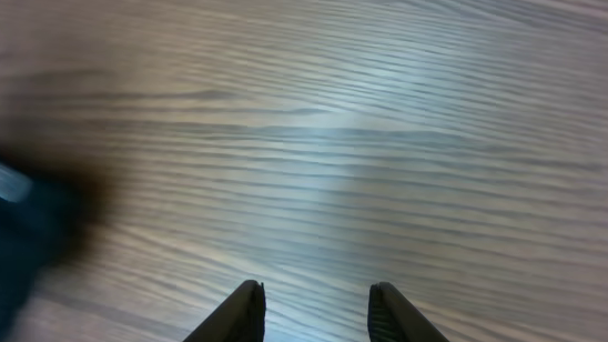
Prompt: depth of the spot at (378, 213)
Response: 25.7 centimeters

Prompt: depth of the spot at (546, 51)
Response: 22.7 centimeters

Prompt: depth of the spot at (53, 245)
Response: 29.9 centimeters

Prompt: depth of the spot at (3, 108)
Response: 30.5 centimeters

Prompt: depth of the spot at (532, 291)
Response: 24.2 centimeters

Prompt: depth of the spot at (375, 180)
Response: 25.5 centimeters

